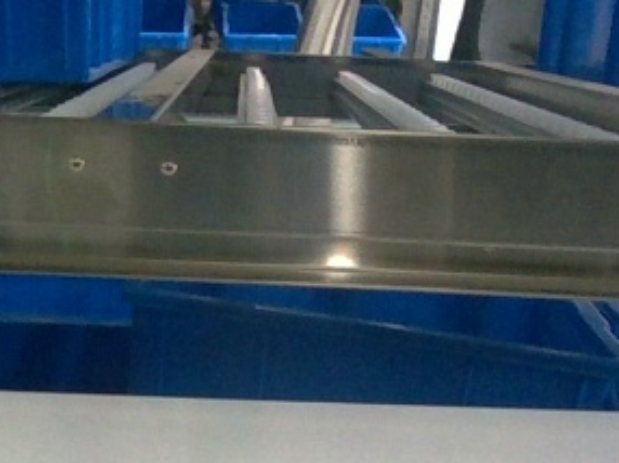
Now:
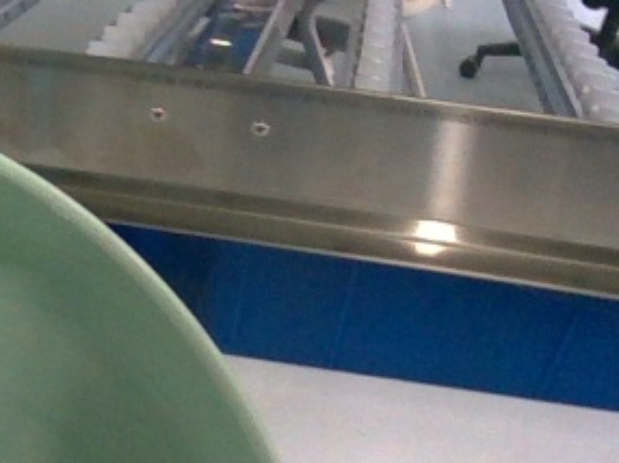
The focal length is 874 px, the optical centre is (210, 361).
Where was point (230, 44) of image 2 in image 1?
[130, 115]
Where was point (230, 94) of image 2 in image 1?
[137, 136]
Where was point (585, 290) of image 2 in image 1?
[474, 294]
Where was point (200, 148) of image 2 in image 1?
[118, 191]
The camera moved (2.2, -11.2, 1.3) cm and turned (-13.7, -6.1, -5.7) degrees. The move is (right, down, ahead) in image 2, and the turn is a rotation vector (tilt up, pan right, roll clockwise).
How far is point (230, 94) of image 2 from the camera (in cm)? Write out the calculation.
In image 1: (137, 136)
Lens distortion: small
Corrected for the turn = (137, 136) rotated by (13.7, 6.1, 5.7) degrees = (264, -108)
Parallax in y = -108 - 94 = -202 px
Pixels from centre = -108 - 361 = -469 px
Depth = (focal length * move down - pixels from centre * move ahead) / parallax = (874 * (-11.2) - (-469) * 1.3) / (-202) = (-9788.8 - (-609.7)) / (-202) = -9179.1 / (-202) = 45.4 cm
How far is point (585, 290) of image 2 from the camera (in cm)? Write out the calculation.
In image 1: (474, 294)
Lens distortion: small
Corrected for the turn = (474, 294) rotated by (13.7, 6.1, 5.7) degrees = (612, 103)
Parallax in y = 103 - 290 = -187 px
Pixels from centre = 103 - 361 = -258 px
Depth = (focal length * move down - pixels from centre * move ahead) / parallax = (874 * (-11.2) - (-258) * 1.3) / (-187) = (-9788.8 - (-335.4)) / (-187) = -9453.4 / (-187) = 50.6 cm
